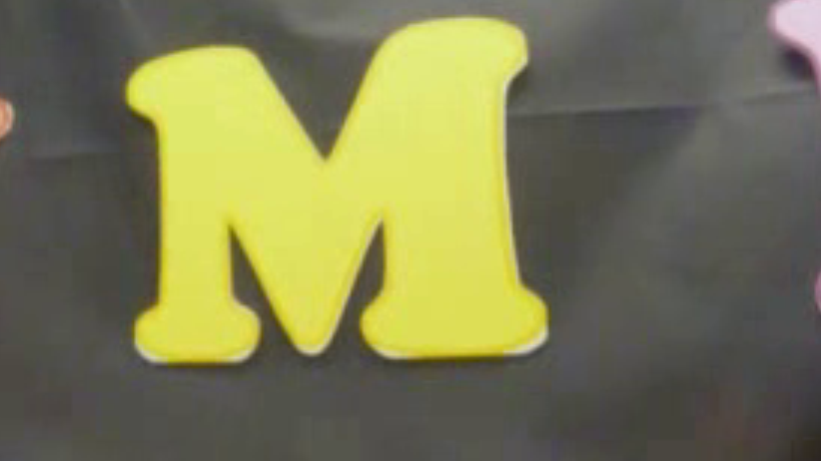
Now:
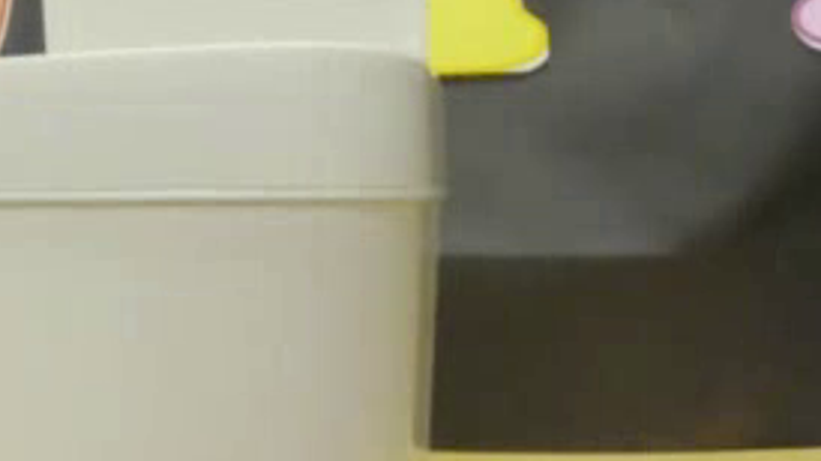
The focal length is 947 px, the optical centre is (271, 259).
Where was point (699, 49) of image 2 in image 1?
[713, 325]
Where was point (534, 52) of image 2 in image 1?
[533, 331]
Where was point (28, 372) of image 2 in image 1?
out of view
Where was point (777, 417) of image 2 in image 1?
out of view
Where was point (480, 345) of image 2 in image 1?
out of view
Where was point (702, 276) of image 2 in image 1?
out of view
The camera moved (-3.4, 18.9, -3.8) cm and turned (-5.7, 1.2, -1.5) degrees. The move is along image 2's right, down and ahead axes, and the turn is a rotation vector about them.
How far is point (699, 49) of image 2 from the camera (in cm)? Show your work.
Same point in image 1: (713, 325)
Lens distortion: too large to triangulate
Depth by eye ≈ 68.9 cm
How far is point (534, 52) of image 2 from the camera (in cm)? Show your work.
Same point in image 1: (533, 331)
Lens distortion: too large to triangulate
Depth by eye ≈ 73.9 cm
